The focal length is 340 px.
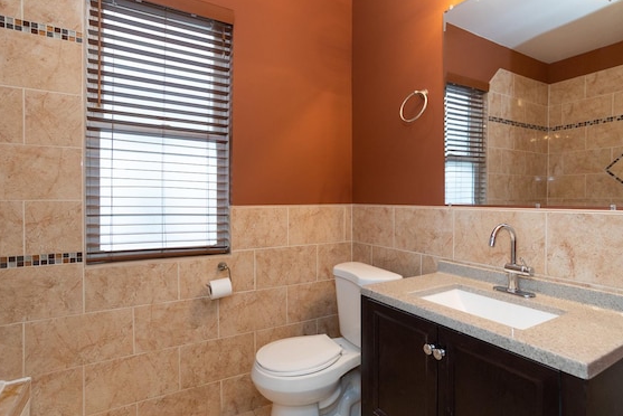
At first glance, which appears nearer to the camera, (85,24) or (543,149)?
(543,149)

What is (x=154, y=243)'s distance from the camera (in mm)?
1858

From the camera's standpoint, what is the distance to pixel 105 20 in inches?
67.1

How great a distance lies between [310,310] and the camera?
7.36ft

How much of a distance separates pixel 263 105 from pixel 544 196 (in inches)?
61.0

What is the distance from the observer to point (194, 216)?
6.40 feet

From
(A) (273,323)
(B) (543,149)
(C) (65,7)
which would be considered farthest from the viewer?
(A) (273,323)

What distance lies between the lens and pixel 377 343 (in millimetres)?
1361

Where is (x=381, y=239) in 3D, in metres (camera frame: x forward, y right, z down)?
(2.13, 0.45, 0.20)

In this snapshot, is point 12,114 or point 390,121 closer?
point 12,114

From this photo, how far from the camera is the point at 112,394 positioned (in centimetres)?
175

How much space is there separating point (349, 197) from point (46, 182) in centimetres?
168

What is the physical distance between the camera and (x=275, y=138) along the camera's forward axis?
2.11m

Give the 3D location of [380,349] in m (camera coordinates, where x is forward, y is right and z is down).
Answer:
(1.34, 0.28, 0.56)

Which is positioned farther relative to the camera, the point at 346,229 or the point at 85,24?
the point at 346,229

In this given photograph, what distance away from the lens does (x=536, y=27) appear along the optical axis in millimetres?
1341

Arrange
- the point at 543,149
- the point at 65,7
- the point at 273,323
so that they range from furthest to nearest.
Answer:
the point at 273,323 > the point at 65,7 > the point at 543,149

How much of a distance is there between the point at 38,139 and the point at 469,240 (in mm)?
2038

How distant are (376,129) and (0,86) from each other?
6.19 feet

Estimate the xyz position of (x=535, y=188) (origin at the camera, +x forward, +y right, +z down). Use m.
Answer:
(1.33, 0.90, -0.08)

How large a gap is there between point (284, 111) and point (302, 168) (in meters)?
0.38

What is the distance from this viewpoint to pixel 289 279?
2167 mm

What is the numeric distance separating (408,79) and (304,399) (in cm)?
176
